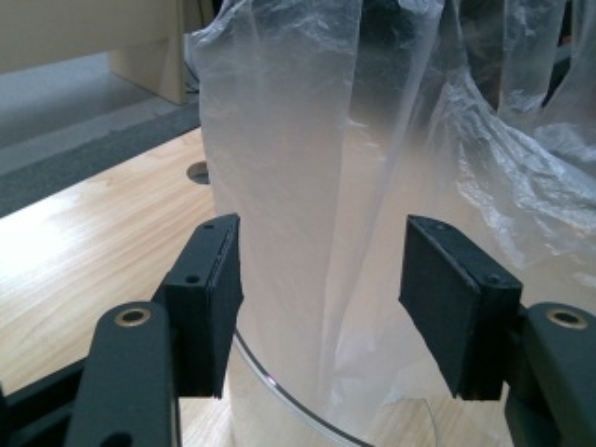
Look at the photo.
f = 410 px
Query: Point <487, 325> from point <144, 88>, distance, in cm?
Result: 228.1cm
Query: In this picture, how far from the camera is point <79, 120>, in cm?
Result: 175.0cm
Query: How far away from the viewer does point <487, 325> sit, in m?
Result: 0.073m
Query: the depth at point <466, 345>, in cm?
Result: 7.5cm
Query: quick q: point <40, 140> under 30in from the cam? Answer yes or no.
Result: no
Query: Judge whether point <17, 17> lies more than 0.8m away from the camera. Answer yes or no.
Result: yes
